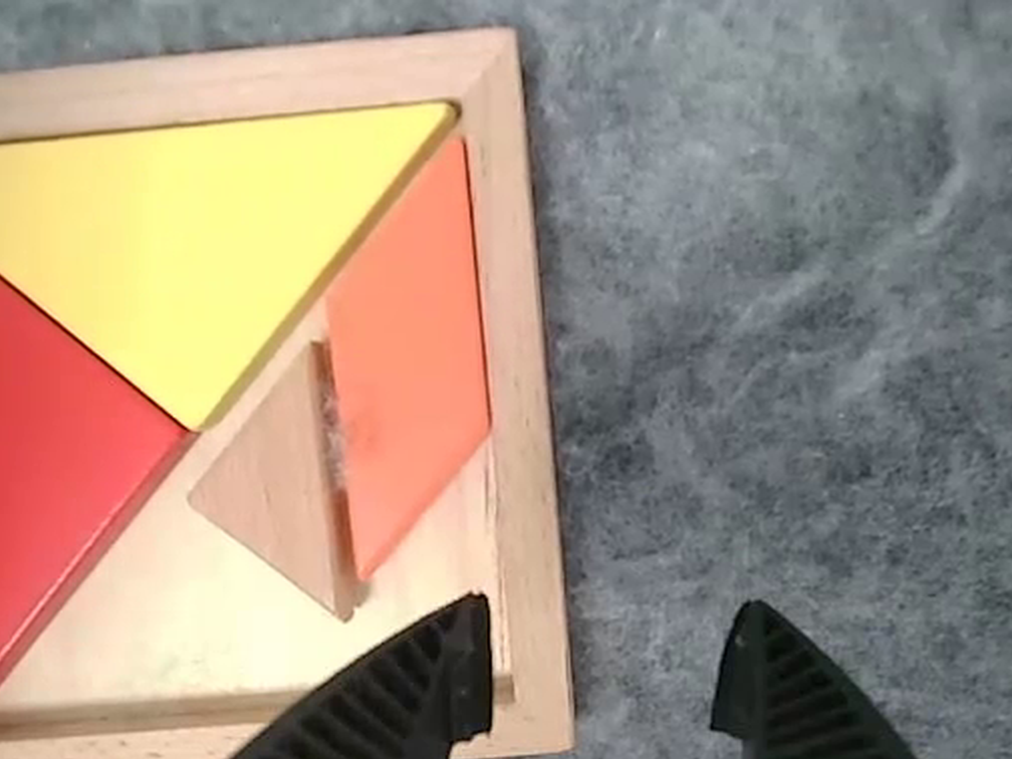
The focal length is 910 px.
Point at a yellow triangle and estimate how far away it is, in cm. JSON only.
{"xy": [173, 241], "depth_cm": 15.7}
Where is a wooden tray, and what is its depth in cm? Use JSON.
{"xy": [93, 713], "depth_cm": 17.4}
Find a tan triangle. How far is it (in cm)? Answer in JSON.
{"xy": [268, 490], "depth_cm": 16.4}
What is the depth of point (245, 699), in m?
0.17
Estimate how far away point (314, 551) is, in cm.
16.4
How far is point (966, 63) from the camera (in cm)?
15.6
